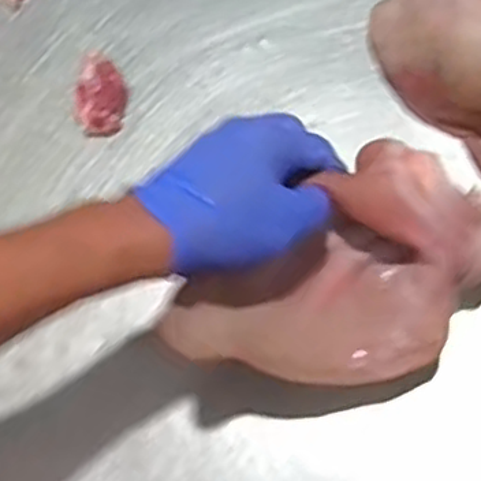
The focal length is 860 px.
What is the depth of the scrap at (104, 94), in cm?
65.9
